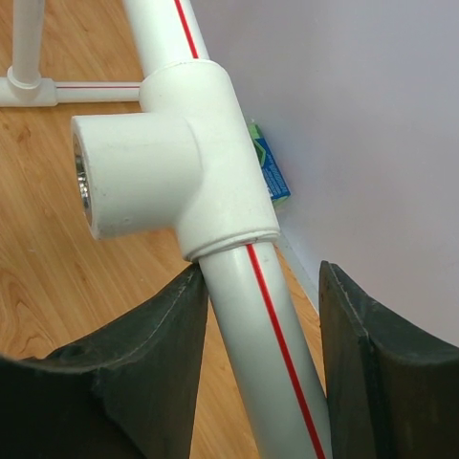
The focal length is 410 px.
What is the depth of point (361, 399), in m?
0.078
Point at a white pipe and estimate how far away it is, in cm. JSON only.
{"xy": [168, 38], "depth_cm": 14.1}
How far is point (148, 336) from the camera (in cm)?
8.4
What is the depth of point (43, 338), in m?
0.429
